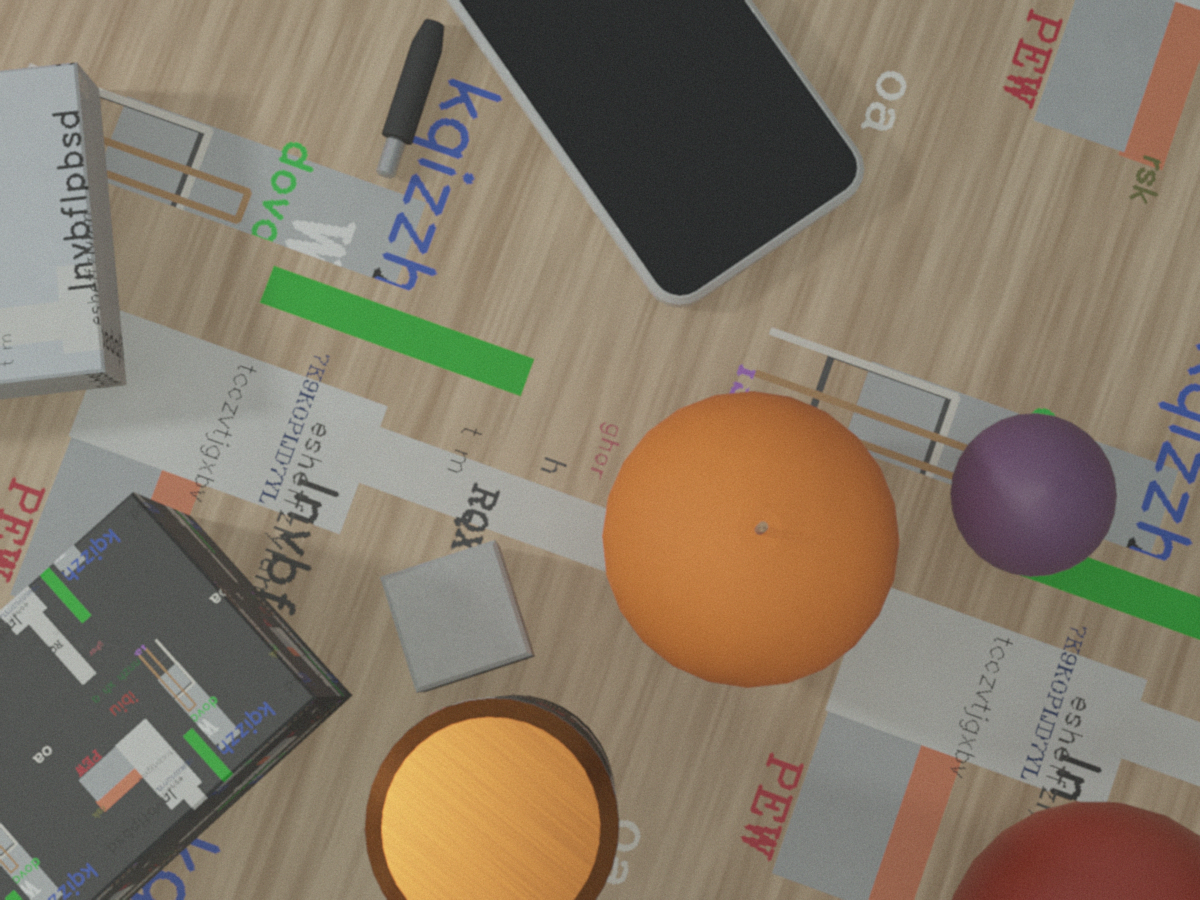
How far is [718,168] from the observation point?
1.931 feet

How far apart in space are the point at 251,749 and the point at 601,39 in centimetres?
21.8

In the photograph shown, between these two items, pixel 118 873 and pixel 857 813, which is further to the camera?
pixel 857 813

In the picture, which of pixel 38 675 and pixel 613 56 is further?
pixel 613 56

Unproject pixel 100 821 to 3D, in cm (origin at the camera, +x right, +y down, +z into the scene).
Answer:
(-11.6, 8.7, 50.4)

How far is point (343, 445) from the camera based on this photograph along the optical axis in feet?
1.931

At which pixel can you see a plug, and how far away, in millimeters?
(411, 95), 590 millimeters

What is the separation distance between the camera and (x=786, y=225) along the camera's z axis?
0.587m

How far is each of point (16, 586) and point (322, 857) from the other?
0.363 feet

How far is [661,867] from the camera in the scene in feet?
1.891

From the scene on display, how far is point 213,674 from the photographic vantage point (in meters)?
0.507

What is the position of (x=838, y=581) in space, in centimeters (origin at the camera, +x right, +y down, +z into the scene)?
(5.8, 3.2, 52.1)

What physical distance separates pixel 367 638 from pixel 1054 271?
213mm

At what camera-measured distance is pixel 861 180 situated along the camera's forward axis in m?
0.590

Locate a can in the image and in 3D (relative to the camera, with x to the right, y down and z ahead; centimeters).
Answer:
[494,806], at (-2.2, 7.4, 44.6)

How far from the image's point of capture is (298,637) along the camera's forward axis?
0.577m

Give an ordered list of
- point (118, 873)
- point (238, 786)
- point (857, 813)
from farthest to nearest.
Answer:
point (857, 813)
point (238, 786)
point (118, 873)

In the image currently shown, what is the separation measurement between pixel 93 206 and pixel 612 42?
0.482 feet

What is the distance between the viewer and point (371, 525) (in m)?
0.586
